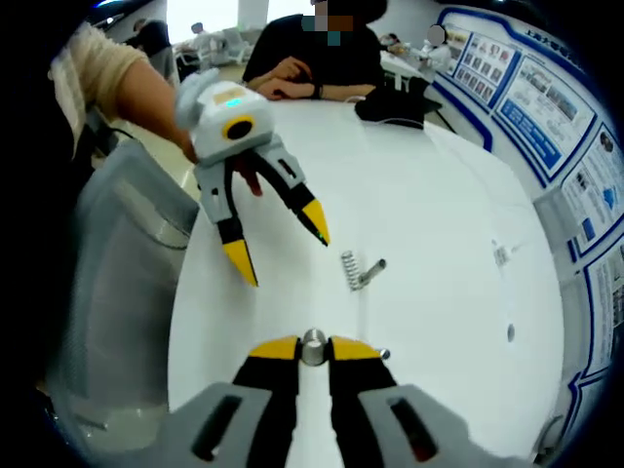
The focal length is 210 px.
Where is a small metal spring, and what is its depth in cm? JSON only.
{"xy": [349, 263], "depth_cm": 27.0}
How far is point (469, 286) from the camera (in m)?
0.282
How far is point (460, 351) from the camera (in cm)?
22.6
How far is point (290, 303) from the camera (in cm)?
23.8
